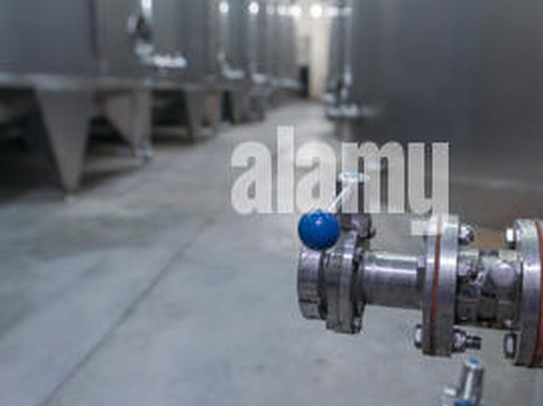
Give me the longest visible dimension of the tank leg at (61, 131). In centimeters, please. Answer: 46.8 cm
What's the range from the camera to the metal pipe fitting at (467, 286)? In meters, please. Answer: 0.791 m
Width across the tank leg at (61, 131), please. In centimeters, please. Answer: 28.7 cm
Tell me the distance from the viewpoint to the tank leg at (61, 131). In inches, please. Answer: 119.3 in
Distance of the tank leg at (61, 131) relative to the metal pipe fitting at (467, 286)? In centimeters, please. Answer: 271.5 cm
